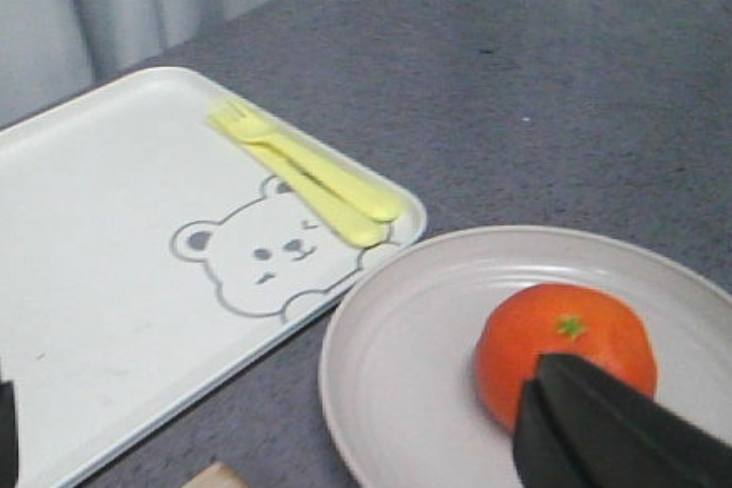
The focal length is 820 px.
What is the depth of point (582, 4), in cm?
68.0
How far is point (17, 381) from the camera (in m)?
0.40
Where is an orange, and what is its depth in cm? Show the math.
Position in the image: (552, 318)
Opposite edges: (475, 369), (644, 327)
Apparent size = sqrt((644 - 475)^2 + (369 - 327)^2) = 174 px
Actual size ≈ 6.9 cm
Distance = focal length * actual size / apparent size = 820 * 6.9 / 174 = 32.5 cm
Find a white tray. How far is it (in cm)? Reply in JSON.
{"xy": [87, 243], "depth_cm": 47.7}
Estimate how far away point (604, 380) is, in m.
0.10
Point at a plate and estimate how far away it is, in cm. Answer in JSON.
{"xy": [415, 435], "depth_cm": 36.5}
